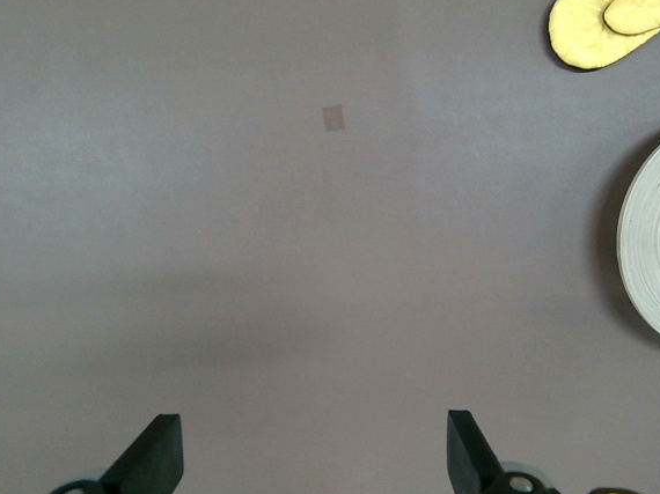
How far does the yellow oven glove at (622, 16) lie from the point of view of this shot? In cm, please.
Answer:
48.8 centimeters or so.
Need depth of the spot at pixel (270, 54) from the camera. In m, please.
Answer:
That's 0.544 meters.
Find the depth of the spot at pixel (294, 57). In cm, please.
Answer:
Around 54.2 centimeters.
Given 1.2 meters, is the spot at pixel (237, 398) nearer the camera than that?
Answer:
yes
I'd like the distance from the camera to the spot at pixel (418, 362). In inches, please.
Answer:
Approximately 22.8 inches.
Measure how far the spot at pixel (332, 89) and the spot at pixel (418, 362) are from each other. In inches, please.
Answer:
14.2 inches or so.
